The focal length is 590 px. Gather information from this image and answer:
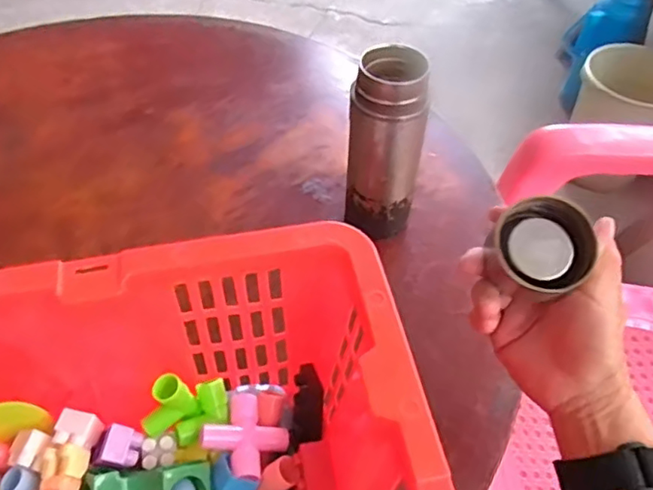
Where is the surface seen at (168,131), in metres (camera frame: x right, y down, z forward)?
(-0.176, -0.128, 0.655)

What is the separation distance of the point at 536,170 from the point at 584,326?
282 millimetres

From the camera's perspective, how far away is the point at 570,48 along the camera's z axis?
4.475 feet

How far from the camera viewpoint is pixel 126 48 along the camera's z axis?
0.757m

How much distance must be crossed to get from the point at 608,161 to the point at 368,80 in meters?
0.287

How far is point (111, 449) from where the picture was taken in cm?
37.9

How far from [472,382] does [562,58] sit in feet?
4.091

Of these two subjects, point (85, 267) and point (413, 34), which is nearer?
point (85, 267)

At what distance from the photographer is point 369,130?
1.567ft

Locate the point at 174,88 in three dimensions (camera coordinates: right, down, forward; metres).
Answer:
(-0.184, -0.190, 0.708)

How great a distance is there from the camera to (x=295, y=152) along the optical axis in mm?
631

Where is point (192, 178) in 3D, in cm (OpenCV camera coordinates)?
(-13.8, -6.9, 60.3)

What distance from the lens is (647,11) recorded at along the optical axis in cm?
127.2

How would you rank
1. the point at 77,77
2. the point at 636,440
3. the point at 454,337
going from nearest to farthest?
the point at 636,440 → the point at 454,337 → the point at 77,77

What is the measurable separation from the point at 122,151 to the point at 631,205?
3.421ft

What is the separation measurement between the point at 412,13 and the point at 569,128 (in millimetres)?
1277

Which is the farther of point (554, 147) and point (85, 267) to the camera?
point (554, 147)

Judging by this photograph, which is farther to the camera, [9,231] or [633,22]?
[633,22]

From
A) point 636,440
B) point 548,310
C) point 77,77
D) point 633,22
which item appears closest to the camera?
point 636,440

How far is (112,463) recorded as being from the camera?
376 millimetres

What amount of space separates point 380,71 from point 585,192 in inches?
36.12

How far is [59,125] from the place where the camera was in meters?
0.652

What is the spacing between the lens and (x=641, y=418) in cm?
33.5
